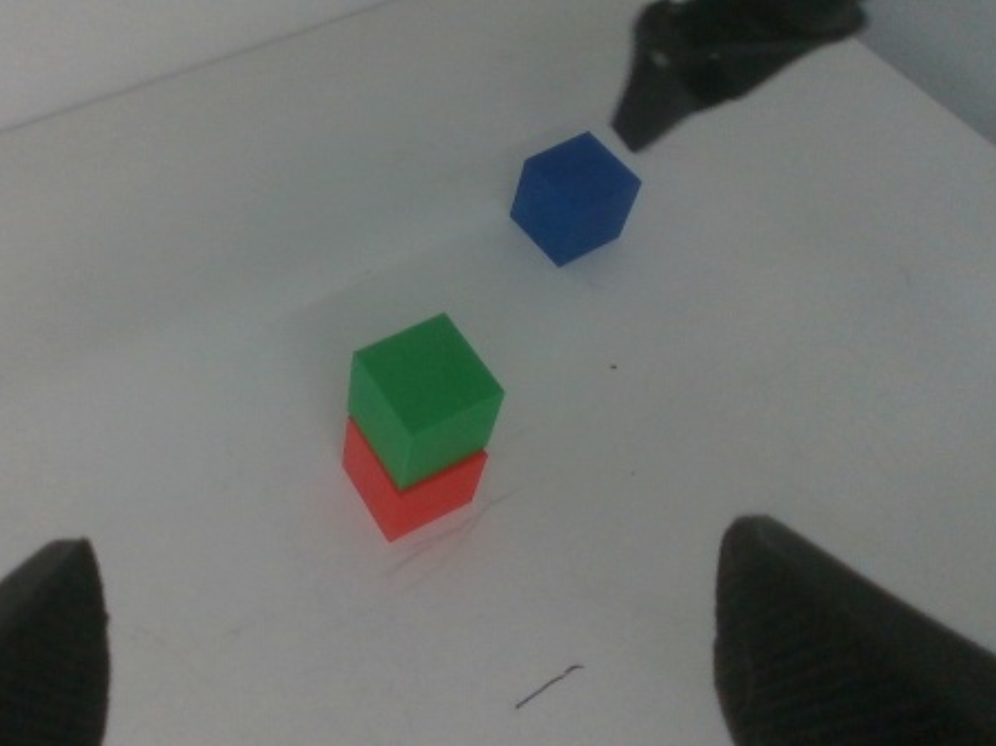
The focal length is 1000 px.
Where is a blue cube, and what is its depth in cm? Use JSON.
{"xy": [575, 194], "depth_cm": 58.9}
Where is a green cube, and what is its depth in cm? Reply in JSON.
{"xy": [427, 394], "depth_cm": 43.9}
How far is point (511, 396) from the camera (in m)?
0.57
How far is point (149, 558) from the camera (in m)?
0.50
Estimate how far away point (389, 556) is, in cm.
50.6
